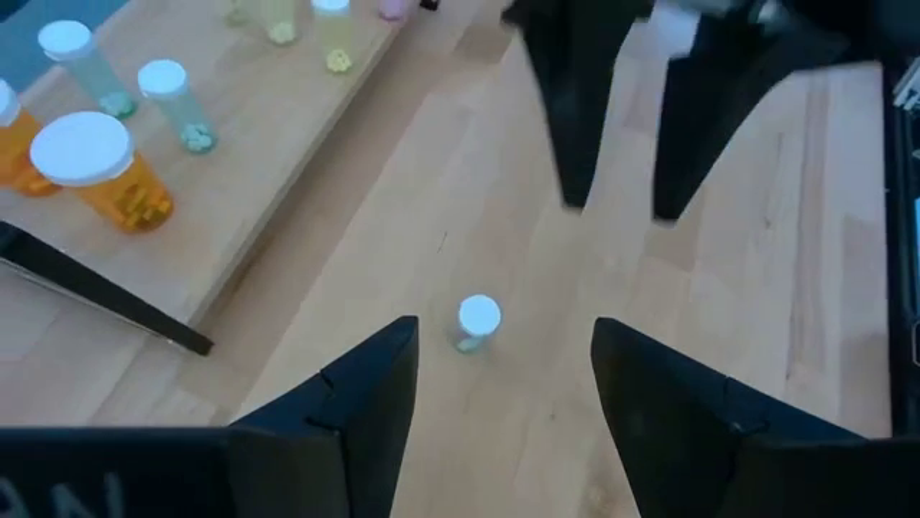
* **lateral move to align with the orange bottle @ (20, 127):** left: 10.3 in
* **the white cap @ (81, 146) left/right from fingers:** left: 8.5 in
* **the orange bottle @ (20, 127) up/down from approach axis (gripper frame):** up: 1.5 in
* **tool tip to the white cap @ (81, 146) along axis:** 6.1 in
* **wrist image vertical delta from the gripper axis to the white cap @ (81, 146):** up: 1.2 in
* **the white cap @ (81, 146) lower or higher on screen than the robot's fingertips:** higher
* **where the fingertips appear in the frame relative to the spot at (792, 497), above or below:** above
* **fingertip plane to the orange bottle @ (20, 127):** 6.9 in
